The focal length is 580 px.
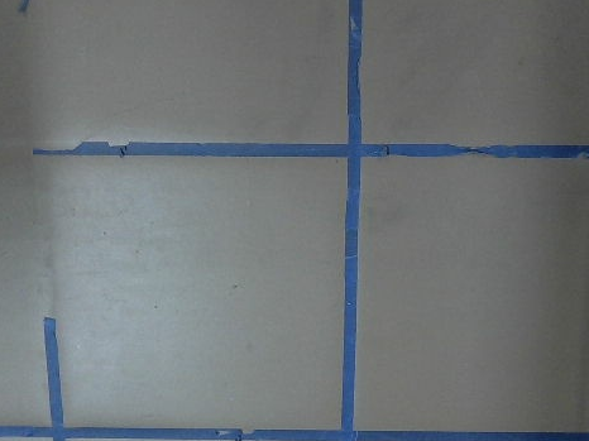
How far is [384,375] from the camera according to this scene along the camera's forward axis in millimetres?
476

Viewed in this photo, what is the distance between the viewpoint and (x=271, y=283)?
47.0cm

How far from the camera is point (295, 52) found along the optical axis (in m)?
0.443

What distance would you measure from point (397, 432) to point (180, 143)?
11.67 inches

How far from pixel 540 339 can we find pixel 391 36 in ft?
0.881

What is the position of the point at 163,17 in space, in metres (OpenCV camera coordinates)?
(-0.097, -0.151, 0.445)

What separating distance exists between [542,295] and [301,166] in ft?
0.720

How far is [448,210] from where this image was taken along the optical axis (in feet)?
1.489

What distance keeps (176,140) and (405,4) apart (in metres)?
0.200

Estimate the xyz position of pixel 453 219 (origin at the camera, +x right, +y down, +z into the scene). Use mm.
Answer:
(125, -1, 455)

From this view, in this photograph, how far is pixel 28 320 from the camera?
0.485 meters

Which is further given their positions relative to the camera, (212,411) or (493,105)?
(212,411)

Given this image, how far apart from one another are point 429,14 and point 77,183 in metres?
0.297

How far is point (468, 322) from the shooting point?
1.528 ft

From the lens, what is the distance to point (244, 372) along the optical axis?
0.482 m

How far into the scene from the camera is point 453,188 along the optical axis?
1.481 feet

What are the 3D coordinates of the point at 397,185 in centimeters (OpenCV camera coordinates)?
(8.0, -2.8, 45.3)

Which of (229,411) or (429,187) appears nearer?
(429,187)

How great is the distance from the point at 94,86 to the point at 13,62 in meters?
0.063

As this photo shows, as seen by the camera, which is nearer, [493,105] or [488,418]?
[493,105]

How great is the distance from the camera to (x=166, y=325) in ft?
1.573
